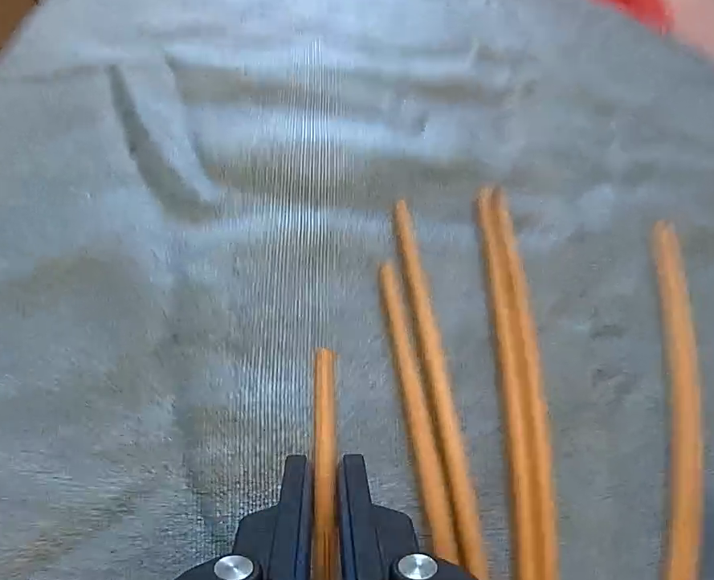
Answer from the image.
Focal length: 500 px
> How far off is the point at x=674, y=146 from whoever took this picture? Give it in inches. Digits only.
11.1
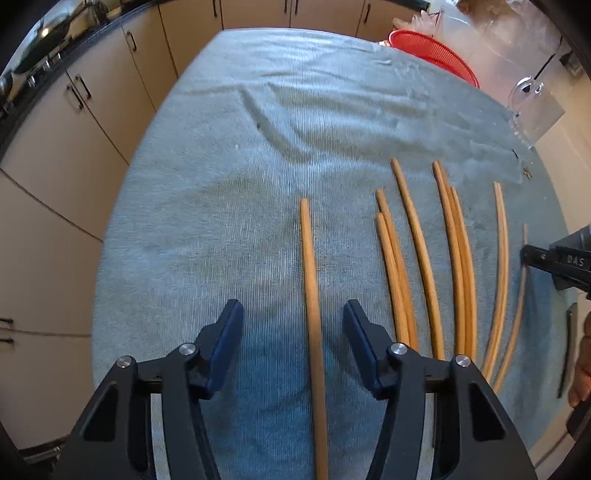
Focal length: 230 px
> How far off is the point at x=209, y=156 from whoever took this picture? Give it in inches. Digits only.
6.0
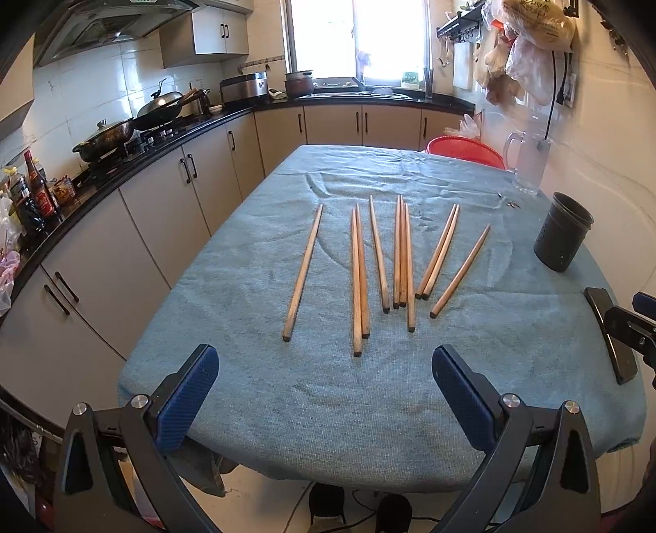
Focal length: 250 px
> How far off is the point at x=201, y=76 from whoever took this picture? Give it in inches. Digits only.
53.7
